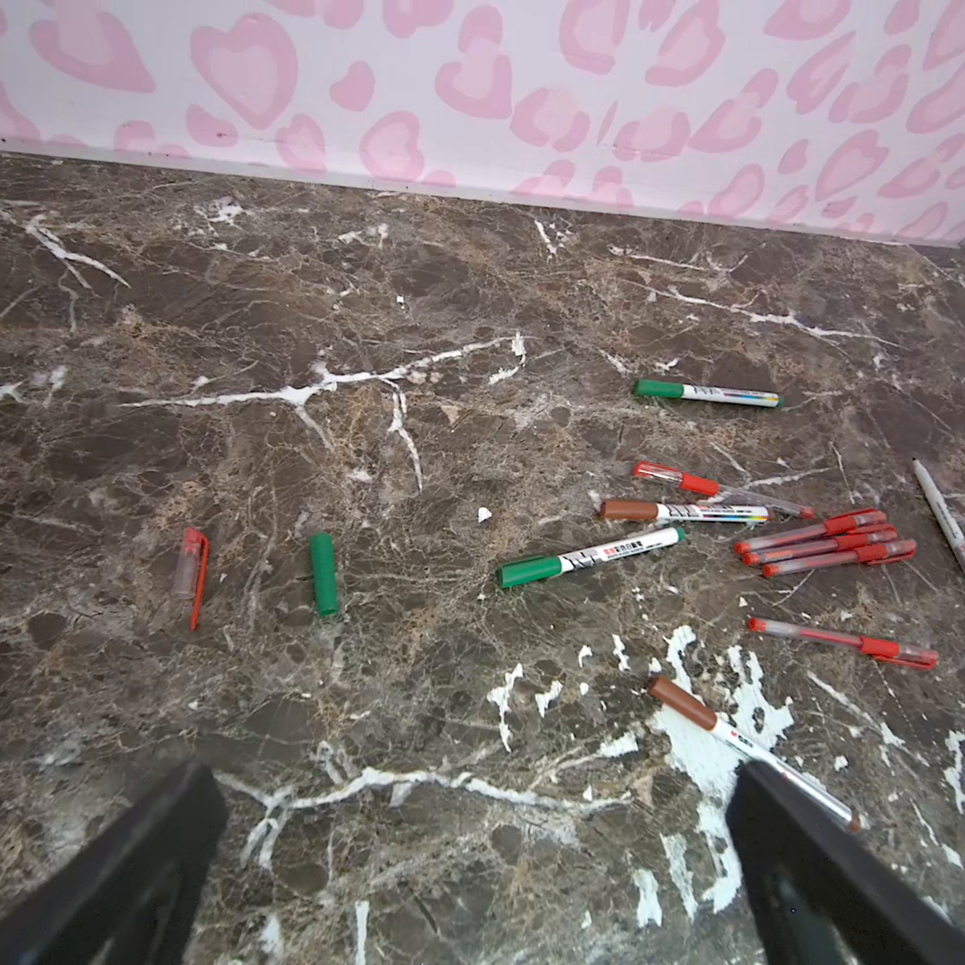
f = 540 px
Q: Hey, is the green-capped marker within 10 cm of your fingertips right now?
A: no
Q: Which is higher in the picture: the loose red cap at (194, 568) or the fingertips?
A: the loose red cap at (194, 568)
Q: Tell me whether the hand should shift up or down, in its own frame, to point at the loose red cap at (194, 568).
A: down
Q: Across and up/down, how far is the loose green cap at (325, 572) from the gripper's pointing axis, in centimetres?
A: left by 7.6 cm / down by 8.8 cm
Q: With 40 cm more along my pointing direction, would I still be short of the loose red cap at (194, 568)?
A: no
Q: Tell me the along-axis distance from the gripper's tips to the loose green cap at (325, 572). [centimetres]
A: about 18.5 cm
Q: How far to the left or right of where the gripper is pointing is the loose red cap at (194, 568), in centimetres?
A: left by 14.4 cm
